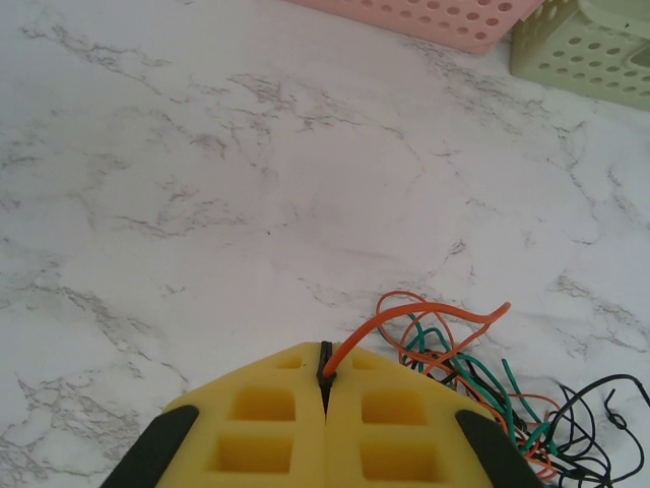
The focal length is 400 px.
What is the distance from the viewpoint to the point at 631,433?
277mm

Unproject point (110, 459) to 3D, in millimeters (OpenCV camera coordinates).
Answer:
(-124, 125, 228)

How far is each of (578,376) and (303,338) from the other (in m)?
0.201

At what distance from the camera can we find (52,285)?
240 mm

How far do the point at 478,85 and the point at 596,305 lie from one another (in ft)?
0.625

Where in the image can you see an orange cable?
(406, 317)

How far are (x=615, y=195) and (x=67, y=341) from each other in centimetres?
40.8

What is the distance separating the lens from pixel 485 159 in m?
0.301

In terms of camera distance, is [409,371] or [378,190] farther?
[378,190]

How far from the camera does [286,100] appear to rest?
285 millimetres

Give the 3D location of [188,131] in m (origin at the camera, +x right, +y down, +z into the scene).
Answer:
(-0.092, -0.076, 0.270)

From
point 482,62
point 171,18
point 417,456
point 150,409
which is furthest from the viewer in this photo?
point 482,62

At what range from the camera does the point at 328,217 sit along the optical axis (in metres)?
0.274

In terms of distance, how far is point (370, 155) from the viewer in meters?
0.287

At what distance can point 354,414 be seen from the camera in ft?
0.210

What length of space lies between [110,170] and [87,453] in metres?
0.172

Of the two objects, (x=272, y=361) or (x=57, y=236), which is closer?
(x=272, y=361)

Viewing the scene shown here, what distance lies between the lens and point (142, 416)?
235 millimetres
